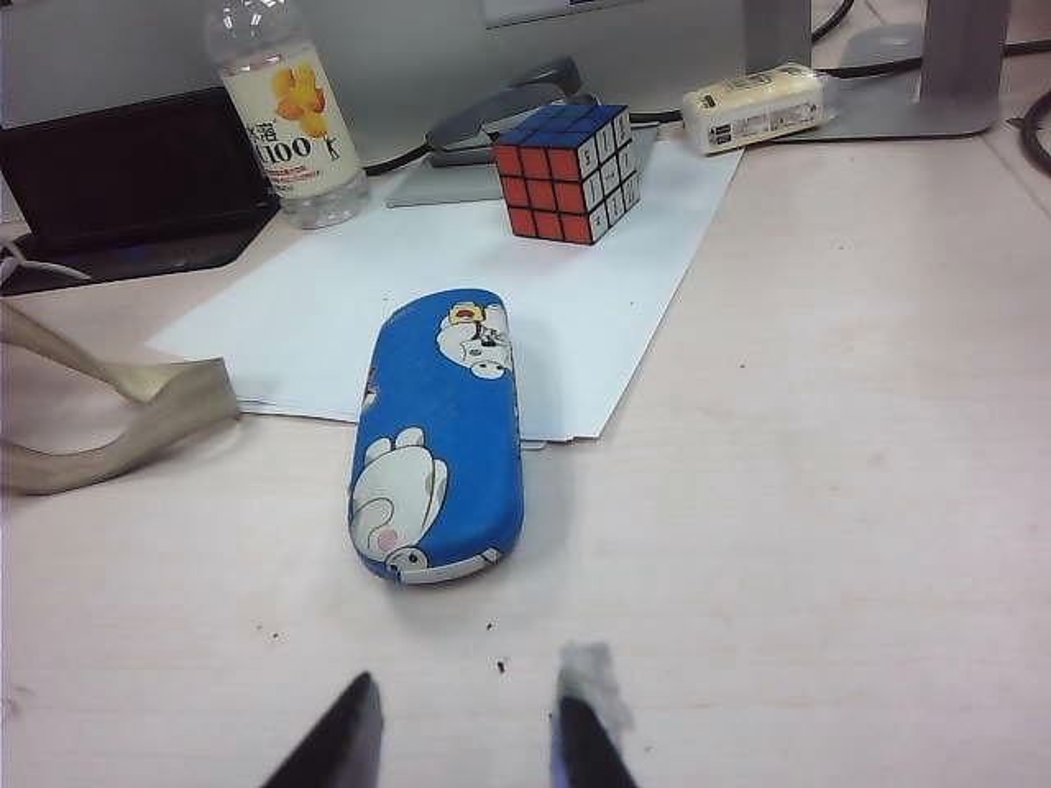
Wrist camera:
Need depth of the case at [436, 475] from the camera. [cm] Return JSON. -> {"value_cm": 25.3}
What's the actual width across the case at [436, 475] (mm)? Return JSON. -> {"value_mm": 62}
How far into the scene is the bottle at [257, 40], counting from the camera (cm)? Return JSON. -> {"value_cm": 46.9}
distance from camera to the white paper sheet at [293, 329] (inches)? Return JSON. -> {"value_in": 16.7}
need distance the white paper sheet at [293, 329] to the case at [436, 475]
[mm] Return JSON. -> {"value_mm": 210}
